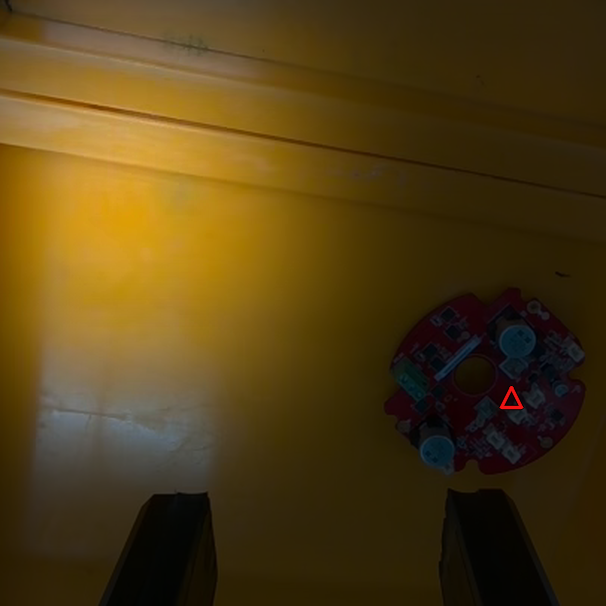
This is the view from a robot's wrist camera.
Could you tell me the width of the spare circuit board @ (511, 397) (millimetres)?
Roughly 89 mm
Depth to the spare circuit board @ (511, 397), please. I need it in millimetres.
Roughly 276 mm
